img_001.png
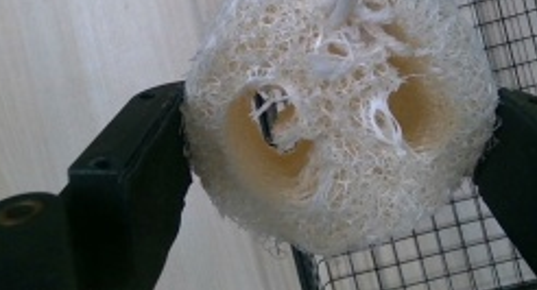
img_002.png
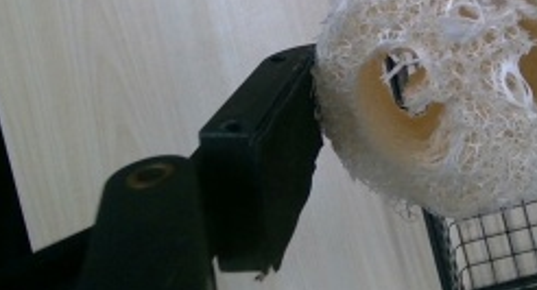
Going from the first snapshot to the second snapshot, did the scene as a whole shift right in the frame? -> Yes.
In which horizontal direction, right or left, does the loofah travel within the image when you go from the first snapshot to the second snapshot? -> Right.
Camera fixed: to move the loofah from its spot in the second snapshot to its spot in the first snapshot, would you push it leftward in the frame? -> Yes.
